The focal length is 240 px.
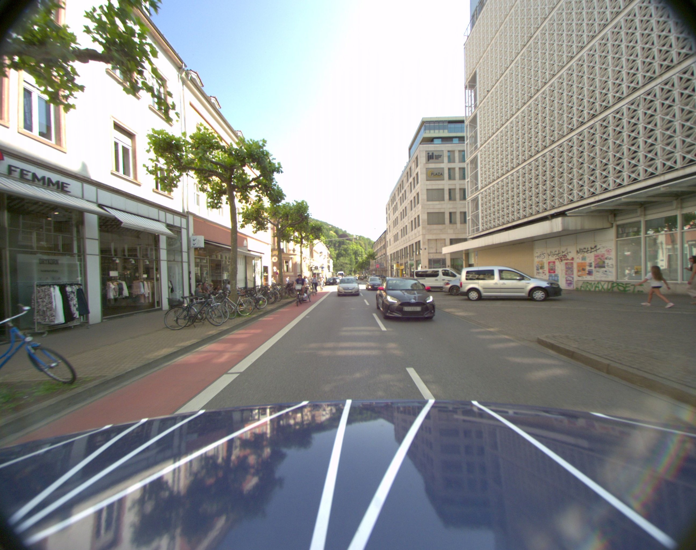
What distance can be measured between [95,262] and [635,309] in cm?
1952

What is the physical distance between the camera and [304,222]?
18175 millimetres

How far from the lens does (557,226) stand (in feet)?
44.5

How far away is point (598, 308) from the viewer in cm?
908

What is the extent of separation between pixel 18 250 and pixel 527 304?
59.6ft

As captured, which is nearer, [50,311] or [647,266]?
[50,311]

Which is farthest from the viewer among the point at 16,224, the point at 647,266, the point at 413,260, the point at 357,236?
the point at 413,260

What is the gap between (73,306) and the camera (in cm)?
784

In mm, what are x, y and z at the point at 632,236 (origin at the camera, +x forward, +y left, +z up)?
(12765, -14776, 2163)

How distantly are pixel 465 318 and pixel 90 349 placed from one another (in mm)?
11199

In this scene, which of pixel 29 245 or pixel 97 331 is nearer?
pixel 29 245

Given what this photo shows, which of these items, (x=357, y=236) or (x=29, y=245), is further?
(x=357, y=236)

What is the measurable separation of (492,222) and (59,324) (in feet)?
89.7

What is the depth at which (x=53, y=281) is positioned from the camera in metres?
7.96

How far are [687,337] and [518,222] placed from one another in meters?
15.9

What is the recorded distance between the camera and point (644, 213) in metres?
11.7

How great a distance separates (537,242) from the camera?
727 inches

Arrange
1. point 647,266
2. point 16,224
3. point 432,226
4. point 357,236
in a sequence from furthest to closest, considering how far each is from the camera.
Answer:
point 432,226
point 357,236
point 647,266
point 16,224

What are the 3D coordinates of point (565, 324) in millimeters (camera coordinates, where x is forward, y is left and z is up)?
(7194, -6349, -1360)

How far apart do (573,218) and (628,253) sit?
340 cm

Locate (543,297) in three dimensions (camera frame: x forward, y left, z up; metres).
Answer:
(11.00, -8.75, -0.88)

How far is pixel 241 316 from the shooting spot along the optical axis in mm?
10063

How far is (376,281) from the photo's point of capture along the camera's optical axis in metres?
26.7
